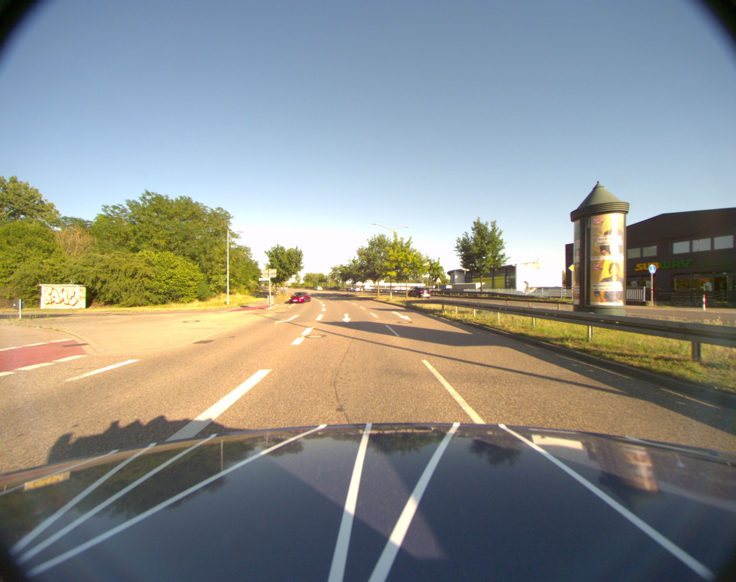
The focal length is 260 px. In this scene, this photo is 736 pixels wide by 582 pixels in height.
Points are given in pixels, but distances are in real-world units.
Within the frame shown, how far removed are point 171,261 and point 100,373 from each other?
2654 centimetres

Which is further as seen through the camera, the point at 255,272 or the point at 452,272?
the point at 255,272

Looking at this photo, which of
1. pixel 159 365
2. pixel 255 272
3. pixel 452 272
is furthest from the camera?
pixel 255 272

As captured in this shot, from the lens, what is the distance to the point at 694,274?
2261 cm

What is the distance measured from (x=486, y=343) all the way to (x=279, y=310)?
17915mm

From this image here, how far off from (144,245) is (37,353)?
3670cm

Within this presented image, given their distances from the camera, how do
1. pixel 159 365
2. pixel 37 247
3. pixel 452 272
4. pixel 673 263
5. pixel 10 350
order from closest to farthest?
1. pixel 159 365
2. pixel 10 350
3. pixel 673 263
4. pixel 37 247
5. pixel 452 272

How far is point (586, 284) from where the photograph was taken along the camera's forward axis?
9954 mm

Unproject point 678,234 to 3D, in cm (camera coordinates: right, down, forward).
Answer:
(2793, -536, 2339)

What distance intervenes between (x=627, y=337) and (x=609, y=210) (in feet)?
22.6

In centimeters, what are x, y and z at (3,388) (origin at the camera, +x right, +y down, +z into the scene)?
(-670, 172, 473)

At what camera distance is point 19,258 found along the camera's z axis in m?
23.8

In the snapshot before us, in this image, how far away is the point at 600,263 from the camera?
9603mm

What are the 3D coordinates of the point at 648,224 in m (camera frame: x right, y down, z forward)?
(27.35, -6.76, 25.32)

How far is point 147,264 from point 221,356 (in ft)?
87.6

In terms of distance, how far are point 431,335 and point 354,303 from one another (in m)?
20.4

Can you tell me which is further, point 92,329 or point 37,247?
point 37,247

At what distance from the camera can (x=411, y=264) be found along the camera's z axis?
30.2 metres

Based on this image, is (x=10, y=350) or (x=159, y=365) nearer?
(x=159, y=365)

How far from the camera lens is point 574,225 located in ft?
34.8

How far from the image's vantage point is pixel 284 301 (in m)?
35.7

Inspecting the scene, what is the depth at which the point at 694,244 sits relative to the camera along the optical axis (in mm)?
22559

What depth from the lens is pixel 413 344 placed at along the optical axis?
814 cm
